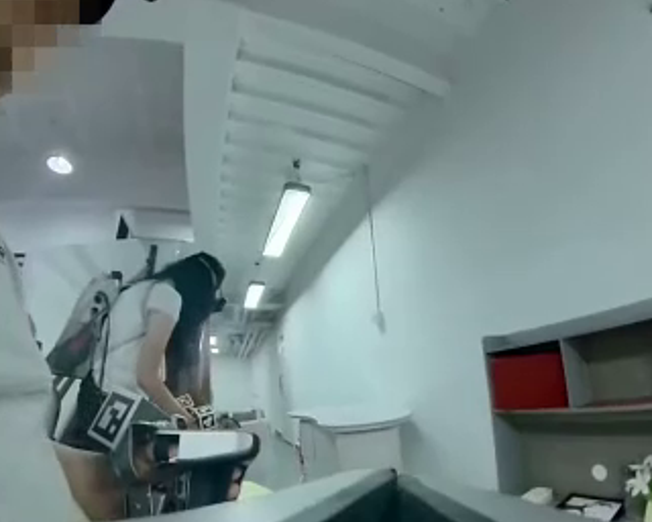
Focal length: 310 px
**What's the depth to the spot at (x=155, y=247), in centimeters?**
about 583.9 cm

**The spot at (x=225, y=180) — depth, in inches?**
about 98.6 in

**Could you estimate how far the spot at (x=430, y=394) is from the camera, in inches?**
about 53.6 in

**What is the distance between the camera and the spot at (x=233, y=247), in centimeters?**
about 356.7 cm

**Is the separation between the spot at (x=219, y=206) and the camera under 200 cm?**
no

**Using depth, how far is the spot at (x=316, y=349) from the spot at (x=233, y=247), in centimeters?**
about 149.0 cm

